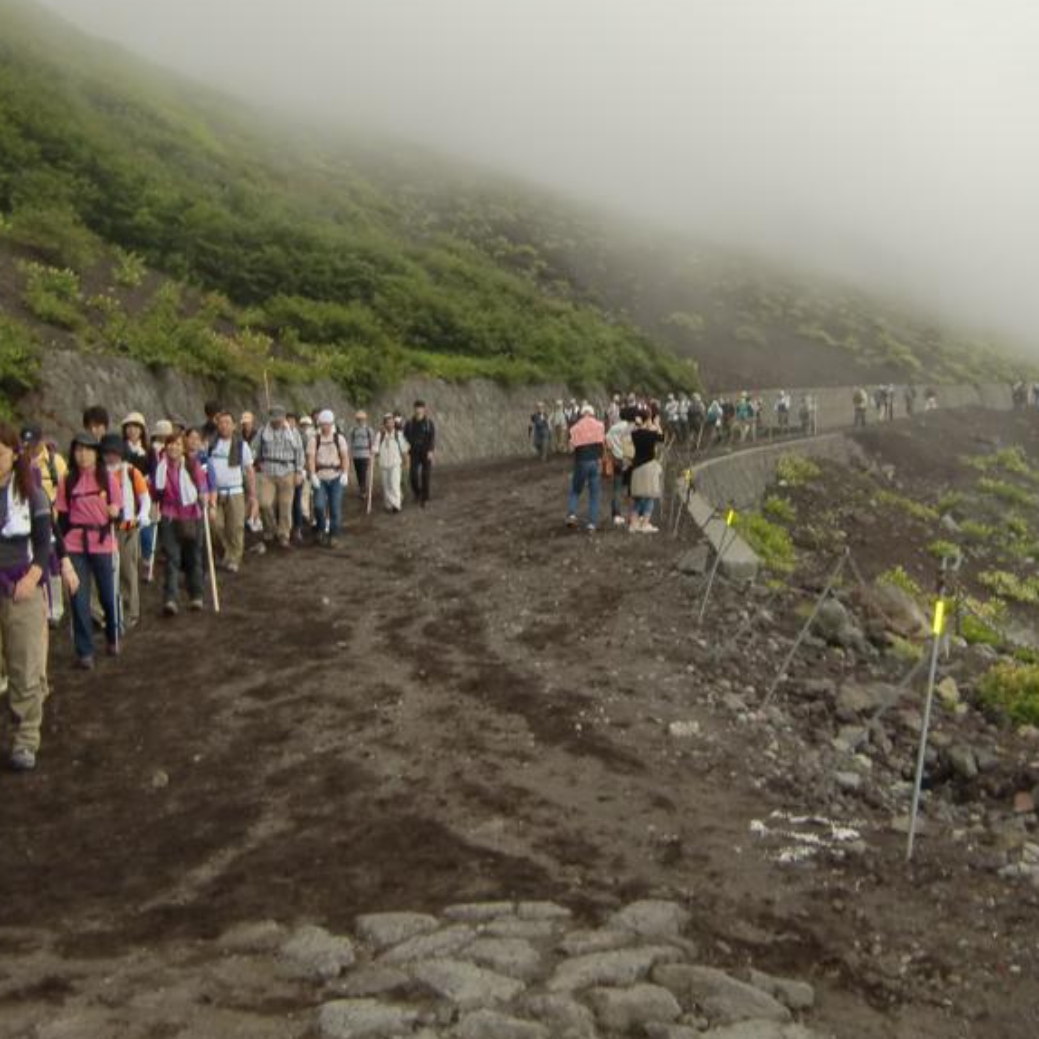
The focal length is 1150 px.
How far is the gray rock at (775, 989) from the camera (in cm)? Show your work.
Opposite edges: (743, 976), (814, 997)
Real size ≈ 36.0 cm
Apparent size = √((814 − 743)² + (997 − 976)²) = 74 px
Depth = focal length × real size ÷ apparent size = 1150 × 36.0 ÷ 74 = 559.5 cm
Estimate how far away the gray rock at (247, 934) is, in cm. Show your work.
Opposite edges: (217, 941), (285, 933)
Real size ≈ 35.4 cm
Apparent size = √((285 − 217)² + (941 − 933)²) = 68 px
Depth = focal length × real size ÷ apparent size = 1150 × 35.4 ÷ 68 = 598.7 cm
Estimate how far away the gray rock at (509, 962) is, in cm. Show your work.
Opposite edges: (468, 949), (540, 971)
Real size ≈ 37.8 cm
Apparent size = √((540 − 468)² + (971 − 949)²) = 75 px
Depth = focal length × real size ÷ apparent size = 1150 × 37.8 ÷ 75 = 579.6 cm
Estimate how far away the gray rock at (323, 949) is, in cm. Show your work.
Opposite edges: (278, 953), (357, 953)
Real size ≈ 39.3 cm
Apparent size = 357 − 278 = 79 px
Depth = focal length × real size ÷ apparent size = 1150 × 39.3 ÷ 79 = 572.1 cm
